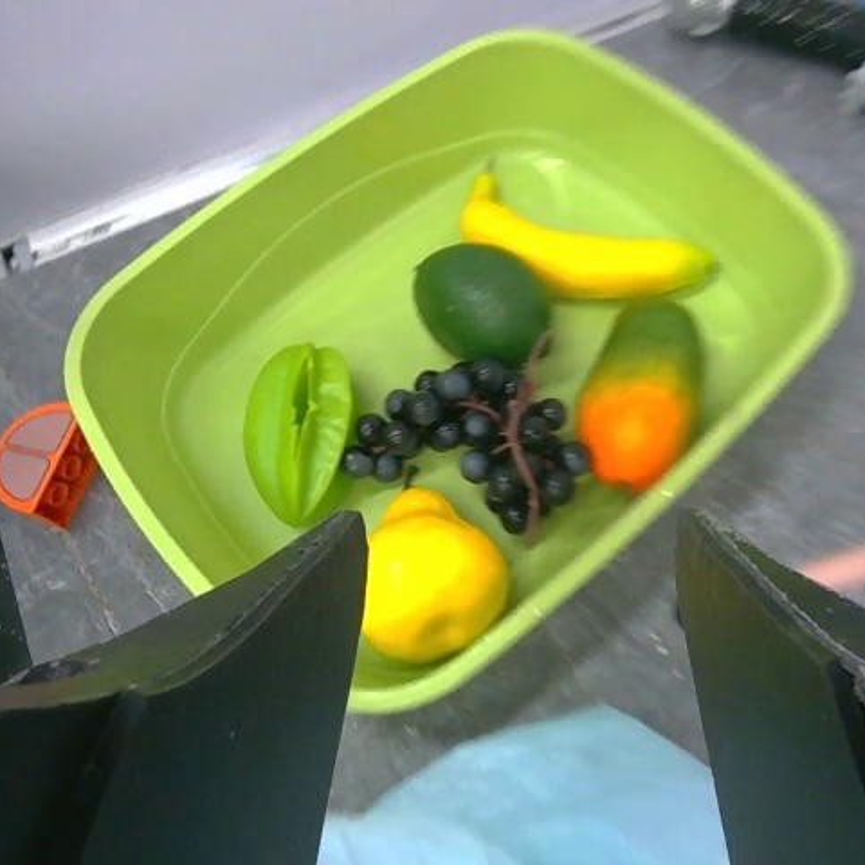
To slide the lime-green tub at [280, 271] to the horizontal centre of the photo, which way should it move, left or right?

right

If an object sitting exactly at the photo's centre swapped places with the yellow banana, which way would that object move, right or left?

right

